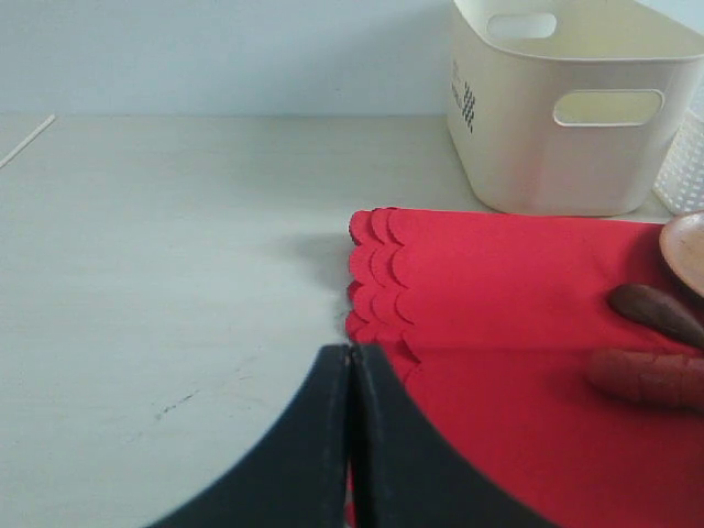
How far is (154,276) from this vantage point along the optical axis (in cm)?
41.7

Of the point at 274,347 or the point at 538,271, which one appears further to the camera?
the point at 538,271

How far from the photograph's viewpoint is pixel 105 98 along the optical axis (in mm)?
658

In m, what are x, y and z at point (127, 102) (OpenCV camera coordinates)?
(-0.270, -0.165, 0.660)

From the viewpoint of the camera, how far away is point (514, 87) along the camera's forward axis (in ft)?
1.358

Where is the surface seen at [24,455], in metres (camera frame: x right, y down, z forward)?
(-0.175, 0.117, 0.295)

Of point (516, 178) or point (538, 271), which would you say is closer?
point (538, 271)

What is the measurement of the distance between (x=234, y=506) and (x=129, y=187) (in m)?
0.514

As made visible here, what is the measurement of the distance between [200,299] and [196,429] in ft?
0.362

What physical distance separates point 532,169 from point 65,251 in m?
0.387

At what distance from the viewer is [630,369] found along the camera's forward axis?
30.6 centimetres

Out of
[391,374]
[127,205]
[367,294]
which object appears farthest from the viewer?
[127,205]

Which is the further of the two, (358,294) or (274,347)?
(358,294)

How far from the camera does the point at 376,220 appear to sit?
42.4cm

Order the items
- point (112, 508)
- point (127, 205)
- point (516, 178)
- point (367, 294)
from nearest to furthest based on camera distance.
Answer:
1. point (112, 508)
2. point (367, 294)
3. point (516, 178)
4. point (127, 205)

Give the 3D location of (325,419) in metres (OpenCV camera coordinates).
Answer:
(-0.004, 0.028, 0.084)

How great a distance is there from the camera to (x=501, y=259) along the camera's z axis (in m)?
0.415

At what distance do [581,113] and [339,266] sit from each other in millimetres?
292

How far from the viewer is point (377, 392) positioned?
93 millimetres

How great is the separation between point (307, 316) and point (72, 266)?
0.643 ft

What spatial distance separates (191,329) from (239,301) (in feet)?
0.128

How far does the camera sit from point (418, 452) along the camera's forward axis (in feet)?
0.249

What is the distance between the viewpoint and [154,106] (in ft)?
2.172
